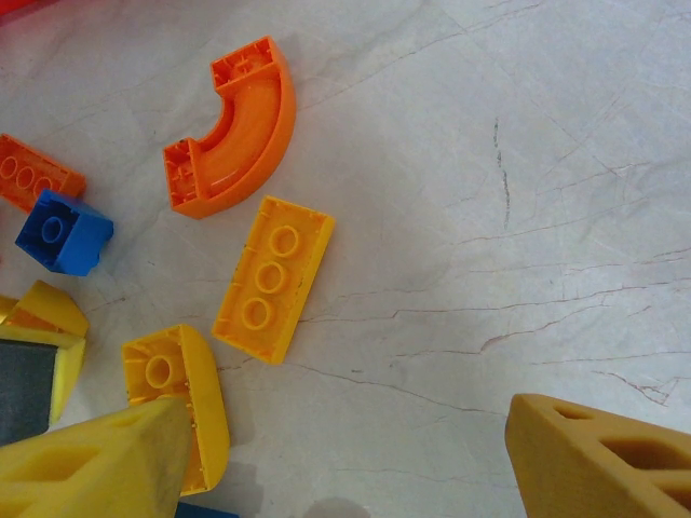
**Would pushing the small blue brick seen at (63, 234) away from the yellow block seen at (265, 299) send it rightward in this image?
A: yes B: no**
B

**If the photo is flipped horizontally, on which side of the yellow block seen at (265, 299) would the small blue brick seen at (63, 234) appear: right or left?
A: left B: right**
B

